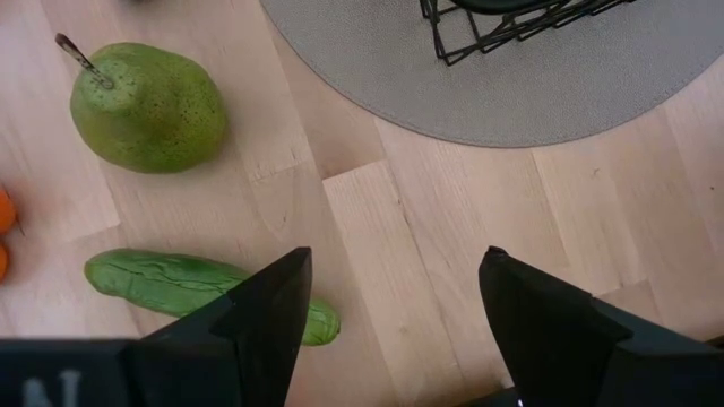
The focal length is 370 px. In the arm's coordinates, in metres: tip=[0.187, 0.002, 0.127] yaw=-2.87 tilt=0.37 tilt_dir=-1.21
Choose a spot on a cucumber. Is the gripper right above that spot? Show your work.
Cucumber: pixel (198, 293)
Spot straight below the gripper: (383, 234)
Gap right in the picture ≈ -0.105 m
Gap up in the picture ≈ -0.031 m
Picture right, in the arm's axes = (cos(yaw), sin(yaw)) = (cos(-2.87), sin(-2.87)) = (-0.963, -0.268)
Picture up, in the arm's axes = (-sin(yaw), cos(yaw)) = (0.268, -0.963)
Move = gap right × picture right + gap up × picture up = -0.105 × (-0.963, -0.268) + (-0.031) × (0.268, -0.963) = (0.093, 0.058) m
Target = tip + move = (0.187, 0.002) + (0.093, 0.058) = (0.280, 0.060) m
Length of the move = √(0.093² + 0.058²) = 0.110 m
Lined up (within 0.02 m)? 0.110 ≥ 0.02, so no
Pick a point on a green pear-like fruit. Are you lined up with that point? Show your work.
Green pear-like fruit: pixel (145, 104)
Spot straight below the gripper: (383, 234)
Gap right in the picture ≈ -0.114 m
Gap up in the picture ≈ 0.066 m
Picture right, in the arm's axes = (cos(yaw), sin(yaw)) = (cos(-2.87), sin(-2.87)) = (-0.963, -0.268)
Picture up, in the arm's axes = (-sin(yaw), cos(yaw)) = (0.268, -0.963)
Move = gap right × picture right + gap up × picture up = -0.114 × (-0.963, -0.268) + 0.066 × (0.268, -0.963) = (0.127, -0.033) m
Target = tip + move = (0.187, 0.002) + (0.127, -0.033) = (0.314, -0.031) m
Length of the move = √(0.127² + (-0.033)²) = 0.131 m
Lined up (within 0.02 m)? 0.131 ≥ 0.02, so no
